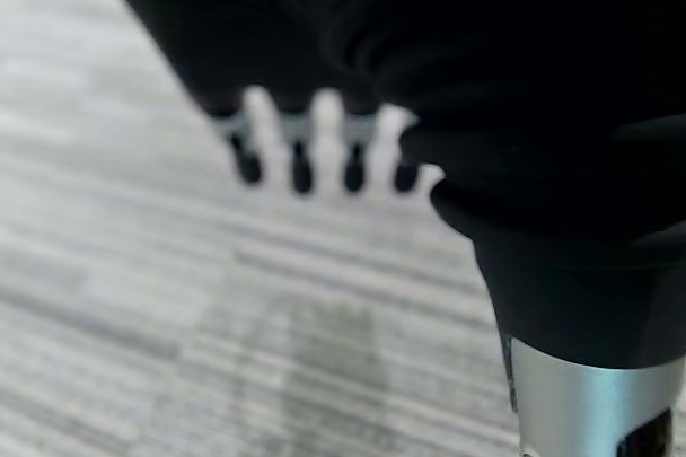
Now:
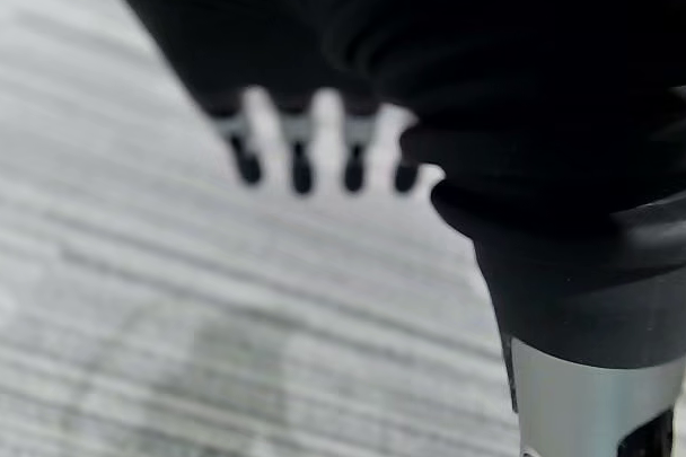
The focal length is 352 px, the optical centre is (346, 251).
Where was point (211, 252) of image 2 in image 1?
[353, 245]
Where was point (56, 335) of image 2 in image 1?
[241, 324]
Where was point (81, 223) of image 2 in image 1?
[246, 230]
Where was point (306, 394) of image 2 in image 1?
[463, 380]
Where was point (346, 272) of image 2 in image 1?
hidden
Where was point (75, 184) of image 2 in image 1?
[236, 197]
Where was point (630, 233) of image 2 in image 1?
on the gripper
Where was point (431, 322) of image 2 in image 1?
hidden
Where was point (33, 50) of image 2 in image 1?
hidden
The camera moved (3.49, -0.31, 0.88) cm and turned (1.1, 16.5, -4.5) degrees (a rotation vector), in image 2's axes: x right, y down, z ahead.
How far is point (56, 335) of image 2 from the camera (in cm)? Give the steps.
In image 1: (241, 324)
Lens distortion: small
Corrected for the turn = (241, 324) rotated by (-1.1, -16.5, 4.5) degrees = (109, 328)
Parallax in x = 109 - 56 = 53 px
Pixels from centre = 109 - 346 = -237 px
Depth = (focal length * move right - pixels from centre * move ahead) / parallax = (352 * 3.49 - (-237) * 0.88) / 53 = (1228.48 - (-208.56)) / 53 = 1437.04 / 53 = 27.1 cm
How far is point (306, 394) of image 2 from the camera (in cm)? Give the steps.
In image 1: (463, 380)
Lens distortion: small
Corrected for the turn = (463, 380) rotated by (-1.1, -16.5, 4.5) degrees = (348, 386)
Parallax in x = 348 - 306 = 42 px
Pixels from centre = 348 - 346 = 2 px
Depth = (focal length * move right - pixels from centre * move ahead) / parallax = (352 * 3.49 - 2 * 0.88) / 42 = (1228.48 - 1.76) / 42 = 1226.72 / 42 = 29.2 cm
